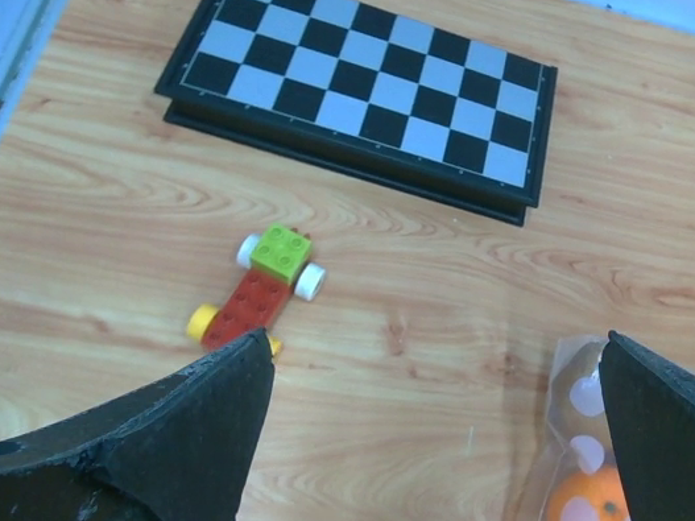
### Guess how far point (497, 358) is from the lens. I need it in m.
Roughly 0.441 m from the viewpoint.

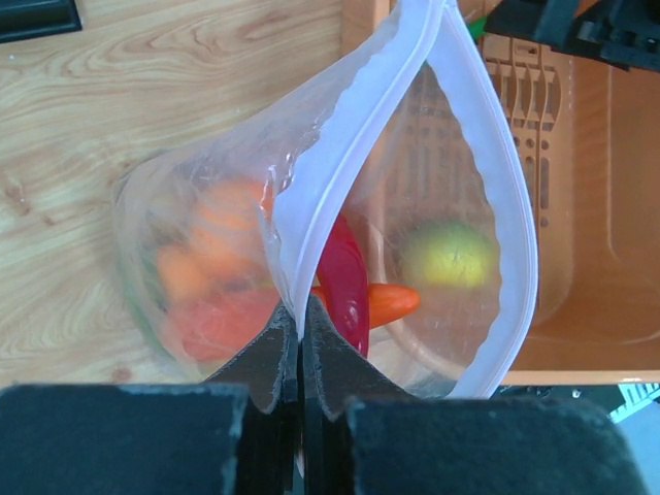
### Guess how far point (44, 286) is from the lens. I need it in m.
Roughly 0.351 m from the viewpoint.

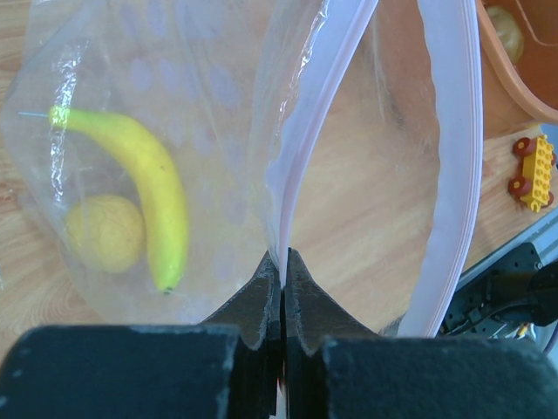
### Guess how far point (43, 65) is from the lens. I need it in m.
Roughly 0.336 m from the viewpoint.

